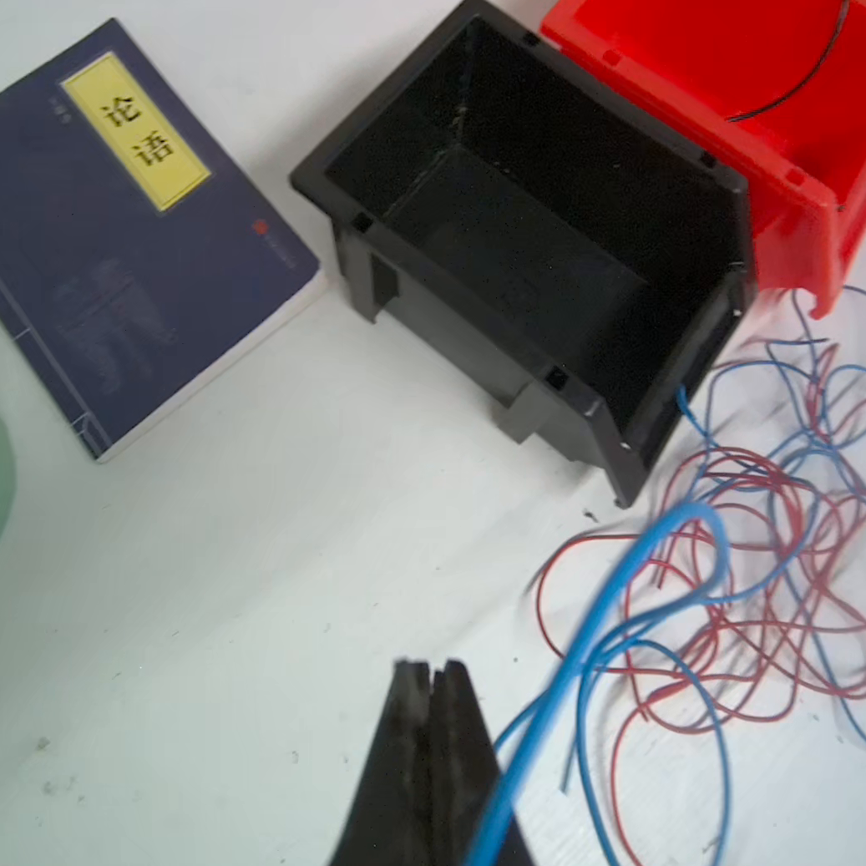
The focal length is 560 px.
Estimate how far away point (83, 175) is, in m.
0.28
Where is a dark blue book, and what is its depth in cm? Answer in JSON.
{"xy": [125, 248], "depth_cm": 27.0}
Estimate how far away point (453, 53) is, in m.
0.25
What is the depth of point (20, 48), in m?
0.31
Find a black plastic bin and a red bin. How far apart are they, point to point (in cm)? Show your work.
Black plastic bin: pixel (543, 227), depth ~ 30.0 cm
Red bin: pixel (699, 12), depth ~ 31.8 cm
Offset across the image ~ 15.0 cm
Depth offset = 31.8 - 30.0 = 1.8 cm
Total distance = sqrt(offset across the image**2 + depth offset**2) = sqrt(15.0**2 + 1.8**2) = 15.1 cm
